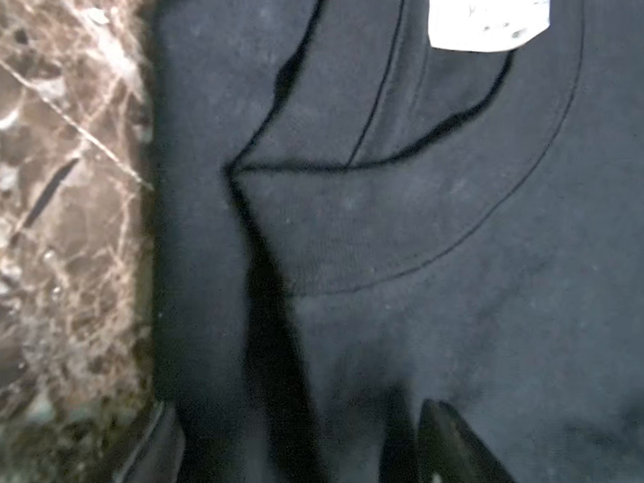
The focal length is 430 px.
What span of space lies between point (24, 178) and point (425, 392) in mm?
100

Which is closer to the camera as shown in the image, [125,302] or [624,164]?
[125,302]

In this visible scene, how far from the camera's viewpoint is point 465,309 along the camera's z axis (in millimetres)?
112

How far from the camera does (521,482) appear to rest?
123mm

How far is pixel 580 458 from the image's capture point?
0.430 feet

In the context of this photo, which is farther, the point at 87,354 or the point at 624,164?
the point at 624,164

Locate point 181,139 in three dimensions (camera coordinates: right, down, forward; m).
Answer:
(-0.029, -0.019, 0.083)

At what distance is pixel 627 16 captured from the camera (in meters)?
0.136

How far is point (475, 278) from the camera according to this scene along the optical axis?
0.371ft

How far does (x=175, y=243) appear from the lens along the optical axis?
0.084 meters

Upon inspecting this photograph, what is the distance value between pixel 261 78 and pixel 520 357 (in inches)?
3.77

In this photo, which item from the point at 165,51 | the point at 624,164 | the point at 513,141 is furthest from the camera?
the point at 624,164

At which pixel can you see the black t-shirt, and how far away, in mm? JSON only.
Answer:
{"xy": [489, 219], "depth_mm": 113}

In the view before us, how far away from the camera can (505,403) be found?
0.120m

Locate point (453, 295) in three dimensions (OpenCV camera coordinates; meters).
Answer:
(0.032, 0.012, 0.110)

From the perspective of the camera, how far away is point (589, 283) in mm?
133

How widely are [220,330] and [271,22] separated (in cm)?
6.1

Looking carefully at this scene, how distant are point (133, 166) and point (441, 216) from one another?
7.3cm
